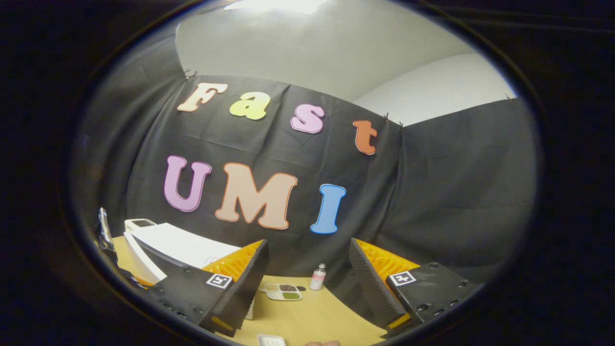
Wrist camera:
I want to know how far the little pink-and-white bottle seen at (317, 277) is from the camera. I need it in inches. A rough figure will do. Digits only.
24
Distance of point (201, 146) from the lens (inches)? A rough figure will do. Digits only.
26
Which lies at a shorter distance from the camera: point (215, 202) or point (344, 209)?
point (215, 202)
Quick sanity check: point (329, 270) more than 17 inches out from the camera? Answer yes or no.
yes
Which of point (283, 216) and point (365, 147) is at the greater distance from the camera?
point (365, 147)
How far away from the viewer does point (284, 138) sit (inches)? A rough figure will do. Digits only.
33
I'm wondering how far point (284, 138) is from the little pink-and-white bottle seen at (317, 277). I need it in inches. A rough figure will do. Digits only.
34
